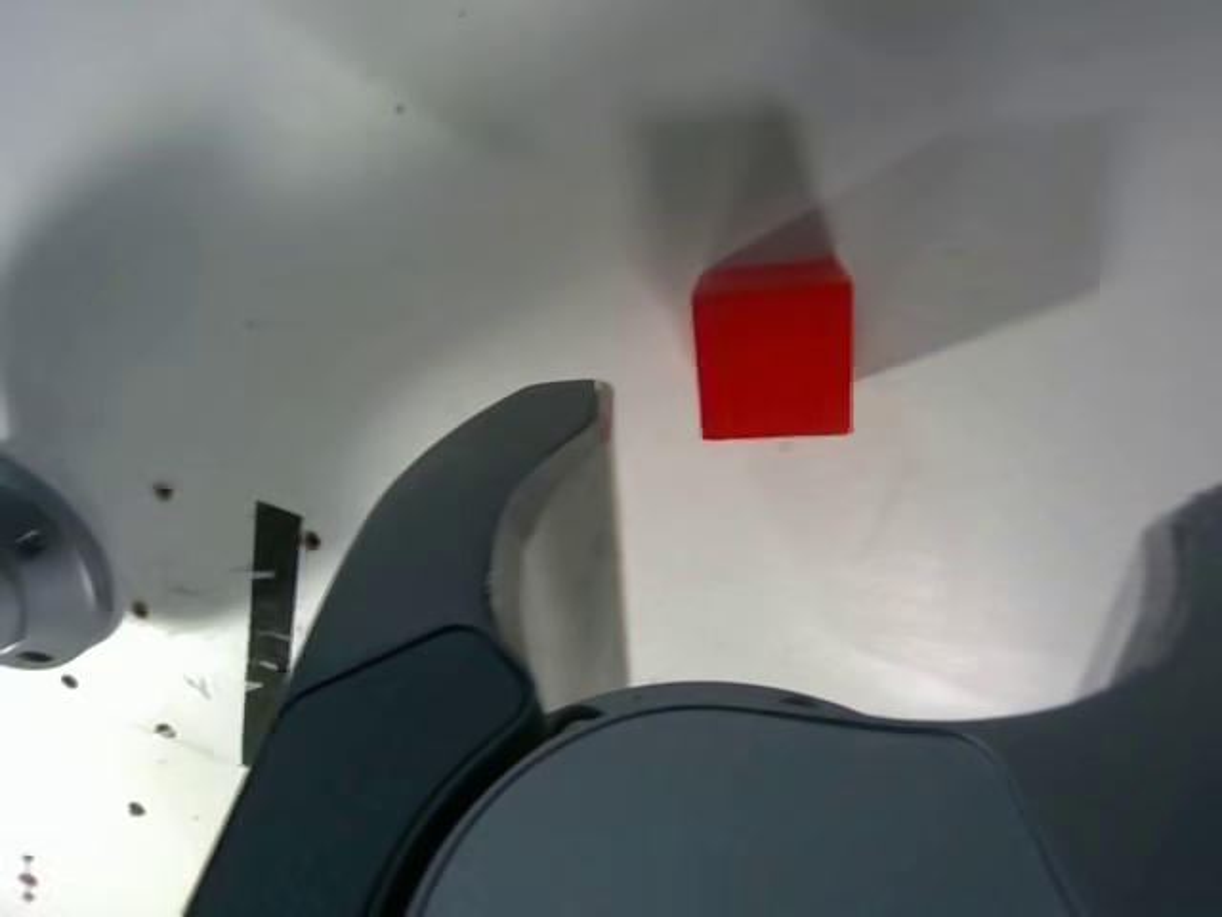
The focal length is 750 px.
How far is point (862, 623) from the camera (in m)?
0.264
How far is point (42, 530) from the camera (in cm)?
30.2
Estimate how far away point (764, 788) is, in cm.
5.5
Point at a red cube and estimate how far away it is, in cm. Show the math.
Pixel: (774, 323)
Edges: (697, 352), (849, 345)
Size in pixels = sqrt((849 - 697)**2 + (352 - 345)**2) = 152 px
Real size ~ 3.8 cm
Distance = focal length * real size / size in pixels = 750 * 3.8 / 152 = 18.8 cm
